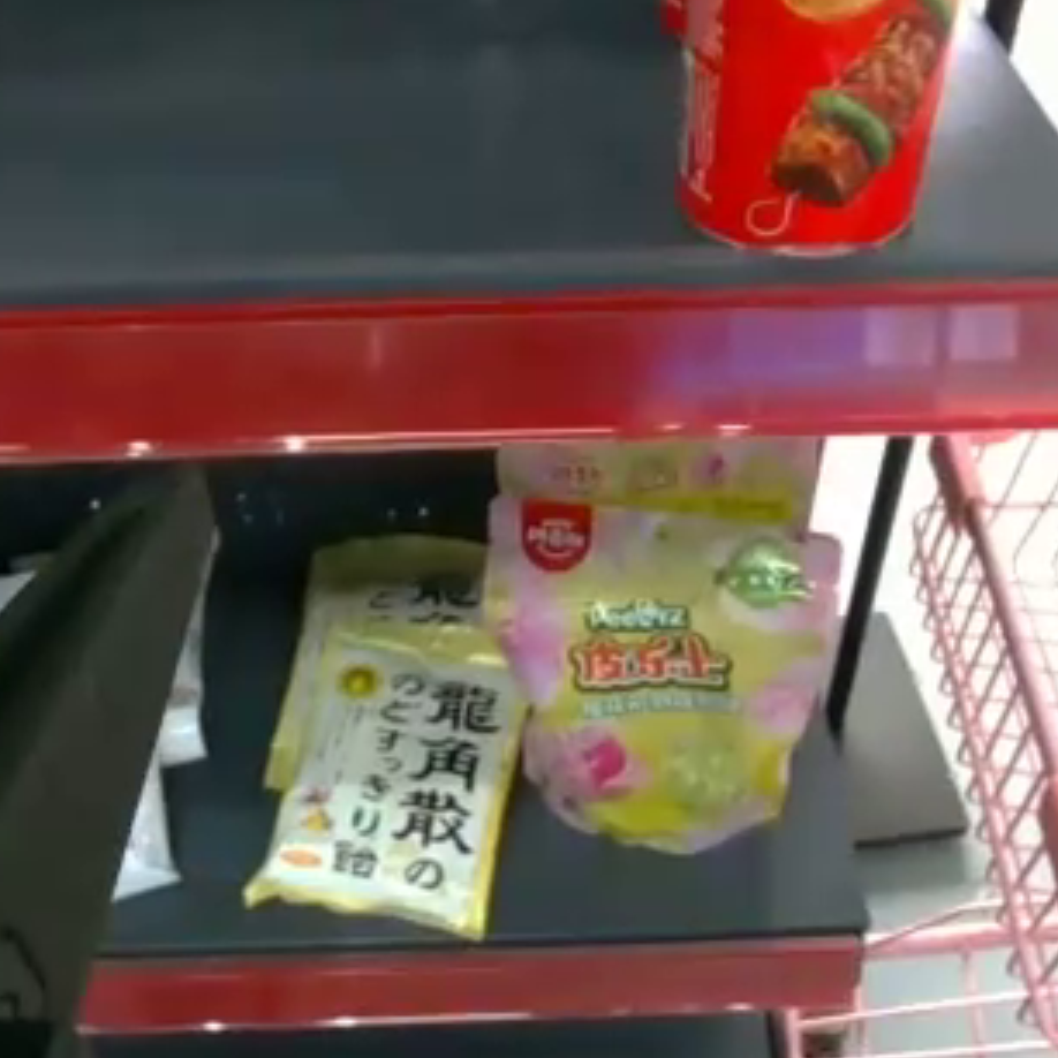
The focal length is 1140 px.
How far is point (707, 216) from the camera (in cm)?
29.9
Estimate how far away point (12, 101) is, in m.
0.38
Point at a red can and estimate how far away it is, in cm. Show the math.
Location: (814, 74)
Endpoints: (686, 84), (942, 84)
Size in the image = 942 − 686 = 256 px
Real size ≈ 6.1 cm
Depth = focal length × real size / size in the image = 1140 × 6.1 / 256 = 27.2 cm
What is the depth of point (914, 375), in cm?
30.4
